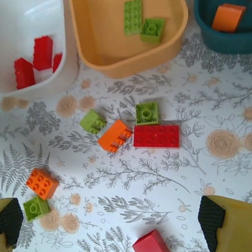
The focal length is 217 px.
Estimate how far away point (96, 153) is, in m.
0.355
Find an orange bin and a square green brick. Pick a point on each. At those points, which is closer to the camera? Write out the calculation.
Orange bin: pixel (96, 30), depth ~ 40.3 cm
Square green brick: pixel (147, 112), depth ~ 32.3 cm
Comparison: 32.3 < 40.3
Answer: square green brick
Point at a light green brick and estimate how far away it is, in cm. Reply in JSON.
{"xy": [93, 121], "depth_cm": 33.3}
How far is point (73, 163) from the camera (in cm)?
36.6
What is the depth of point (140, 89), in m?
0.351
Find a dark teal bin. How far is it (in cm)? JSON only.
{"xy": [228, 42], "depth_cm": 27.2}
